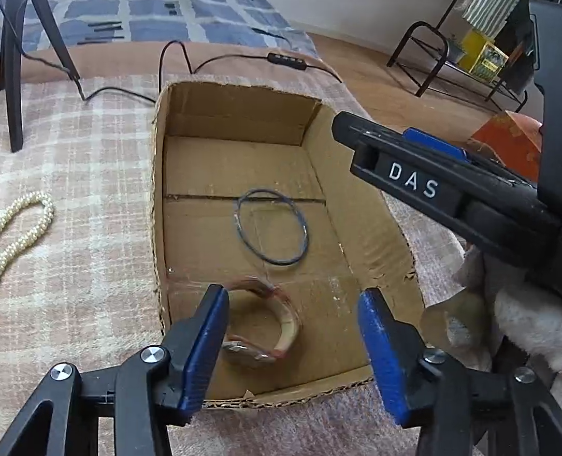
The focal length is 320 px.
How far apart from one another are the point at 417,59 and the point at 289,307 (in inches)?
88.62

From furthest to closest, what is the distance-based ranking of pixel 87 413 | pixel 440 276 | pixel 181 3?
pixel 181 3 > pixel 440 276 > pixel 87 413

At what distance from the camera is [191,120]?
0.288 meters

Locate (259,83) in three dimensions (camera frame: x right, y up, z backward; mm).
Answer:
(-31, 199, -410)

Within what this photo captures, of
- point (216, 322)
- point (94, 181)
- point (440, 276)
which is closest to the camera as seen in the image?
point (216, 322)

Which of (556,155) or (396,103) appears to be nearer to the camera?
(556,155)

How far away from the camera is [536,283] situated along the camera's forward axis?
0.274ft

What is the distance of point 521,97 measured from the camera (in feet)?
6.752

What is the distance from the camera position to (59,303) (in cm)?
17.8

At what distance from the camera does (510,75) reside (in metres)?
1.675

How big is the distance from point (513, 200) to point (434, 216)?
0.028m

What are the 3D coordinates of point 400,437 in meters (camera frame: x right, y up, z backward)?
(0.092, -0.167, -0.200)

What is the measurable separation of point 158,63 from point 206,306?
1.282 ft

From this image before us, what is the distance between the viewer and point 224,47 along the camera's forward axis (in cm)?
44.8

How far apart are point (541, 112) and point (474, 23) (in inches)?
52.23

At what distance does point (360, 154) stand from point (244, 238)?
5.93 inches

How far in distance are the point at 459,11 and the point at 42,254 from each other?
6.473ft

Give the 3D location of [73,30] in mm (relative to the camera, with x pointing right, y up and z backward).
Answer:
(-370, 338, -390)

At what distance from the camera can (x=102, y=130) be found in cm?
27.4

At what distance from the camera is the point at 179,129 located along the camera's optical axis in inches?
11.45

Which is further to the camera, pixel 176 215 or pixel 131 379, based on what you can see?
pixel 176 215

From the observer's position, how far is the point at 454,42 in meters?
1.446

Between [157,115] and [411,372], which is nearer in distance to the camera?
[411,372]
